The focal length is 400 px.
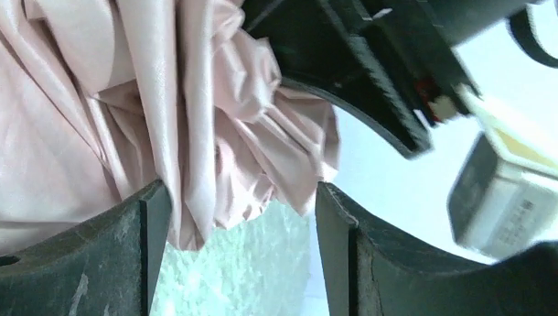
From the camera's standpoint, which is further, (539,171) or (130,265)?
(539,171)

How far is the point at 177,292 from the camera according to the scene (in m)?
0.245

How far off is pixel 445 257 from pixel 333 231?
0.126 ft

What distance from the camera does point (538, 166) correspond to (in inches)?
5.65

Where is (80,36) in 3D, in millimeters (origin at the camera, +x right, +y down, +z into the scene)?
(-61, -37, 117)

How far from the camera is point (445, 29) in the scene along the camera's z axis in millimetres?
147

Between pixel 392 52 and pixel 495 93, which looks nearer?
pixel 392 52

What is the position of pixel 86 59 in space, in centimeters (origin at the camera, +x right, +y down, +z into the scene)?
(-6.2, -3.2, 12.2)

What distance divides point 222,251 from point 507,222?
0.219 m

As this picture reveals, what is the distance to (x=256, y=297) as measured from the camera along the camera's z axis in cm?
44.0

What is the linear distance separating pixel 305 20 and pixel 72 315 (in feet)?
0.388

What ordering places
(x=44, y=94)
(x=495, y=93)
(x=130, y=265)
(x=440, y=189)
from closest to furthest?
(x=130, y=265), (x=44, y=94), (x=495, y=93), (x=440, y=189)

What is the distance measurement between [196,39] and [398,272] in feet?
0.302

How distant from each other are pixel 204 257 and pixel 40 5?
0.211 meters

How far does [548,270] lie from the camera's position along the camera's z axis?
0.036 m

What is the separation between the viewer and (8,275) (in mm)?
58

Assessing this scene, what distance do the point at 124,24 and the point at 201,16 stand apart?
23 mm

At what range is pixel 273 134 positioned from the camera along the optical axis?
160 millimetres

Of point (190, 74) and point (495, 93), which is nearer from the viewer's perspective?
point (190, 74)

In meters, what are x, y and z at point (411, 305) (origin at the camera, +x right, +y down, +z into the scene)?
(0.019, 0.021, 0.058)

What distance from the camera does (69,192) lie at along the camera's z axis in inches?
5.54

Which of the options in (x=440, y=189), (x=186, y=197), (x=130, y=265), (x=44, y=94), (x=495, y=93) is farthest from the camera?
(x=440, y=189)

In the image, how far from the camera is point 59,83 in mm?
124
